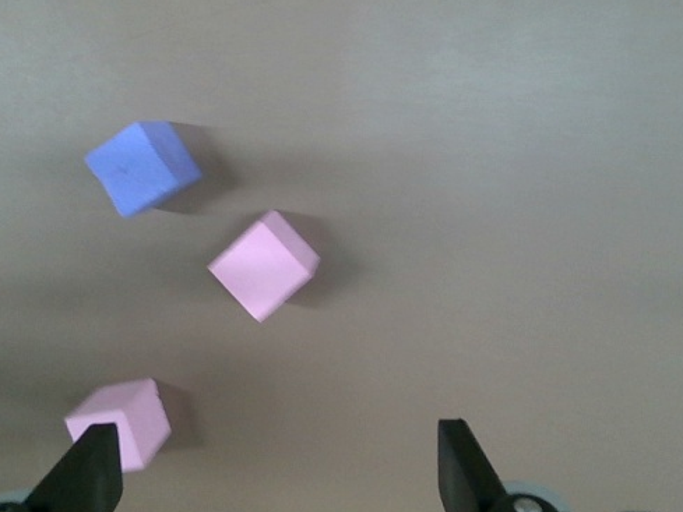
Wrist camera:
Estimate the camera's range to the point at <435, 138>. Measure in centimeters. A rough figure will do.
45
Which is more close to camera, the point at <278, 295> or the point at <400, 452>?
point at <278, 295>
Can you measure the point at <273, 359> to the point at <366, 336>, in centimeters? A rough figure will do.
9
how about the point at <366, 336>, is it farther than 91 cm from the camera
no
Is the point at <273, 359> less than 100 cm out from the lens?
yes
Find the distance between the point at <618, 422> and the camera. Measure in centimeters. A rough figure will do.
50
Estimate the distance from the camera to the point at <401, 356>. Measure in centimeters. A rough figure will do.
50
